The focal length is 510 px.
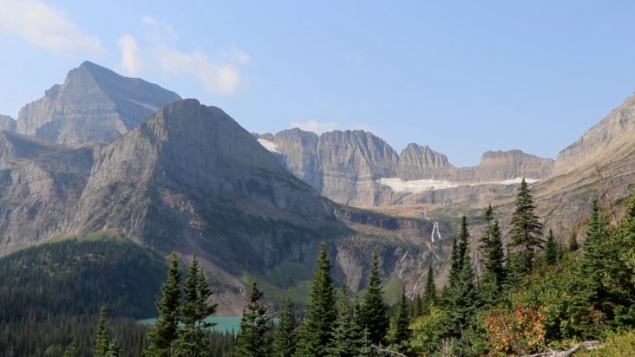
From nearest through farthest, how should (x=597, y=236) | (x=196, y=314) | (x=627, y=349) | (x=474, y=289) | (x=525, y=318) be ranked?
(x=627, y=349) < (x=525, y=318) < (x=597, y=236) < (x=474, y=289) < (x=196, y=314)

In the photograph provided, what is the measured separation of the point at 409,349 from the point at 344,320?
7.91 metres

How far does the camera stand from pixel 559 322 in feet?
94.2

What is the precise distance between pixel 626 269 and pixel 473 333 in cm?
1168

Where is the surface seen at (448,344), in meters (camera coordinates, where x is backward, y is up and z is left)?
(-37.16, -12.25, -9.70)

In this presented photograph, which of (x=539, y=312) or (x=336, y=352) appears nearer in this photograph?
(x=539, y=312)

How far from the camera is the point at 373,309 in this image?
51167 mm

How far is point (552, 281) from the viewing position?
44103 mm

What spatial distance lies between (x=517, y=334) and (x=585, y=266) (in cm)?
861

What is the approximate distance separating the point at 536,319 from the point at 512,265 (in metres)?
41.0

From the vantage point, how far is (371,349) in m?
42.3

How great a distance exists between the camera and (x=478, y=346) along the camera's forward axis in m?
31.1

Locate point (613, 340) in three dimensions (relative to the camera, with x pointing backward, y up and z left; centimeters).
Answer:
(-2098, -678, -1241)

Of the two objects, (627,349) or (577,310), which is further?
(577,310)

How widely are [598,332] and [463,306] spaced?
20.1 meters

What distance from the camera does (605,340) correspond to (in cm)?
2184

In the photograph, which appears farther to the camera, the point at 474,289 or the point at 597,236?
the point at 474,289

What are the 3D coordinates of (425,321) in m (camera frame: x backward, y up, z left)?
(-73.27, -20.73, -15.70)

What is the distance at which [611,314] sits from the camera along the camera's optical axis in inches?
1090

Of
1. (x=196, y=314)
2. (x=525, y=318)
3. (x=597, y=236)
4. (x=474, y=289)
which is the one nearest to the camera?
(x=525, y=318)

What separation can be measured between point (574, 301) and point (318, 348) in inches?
1202

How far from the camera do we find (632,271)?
26.9m

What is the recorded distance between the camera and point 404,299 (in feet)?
223
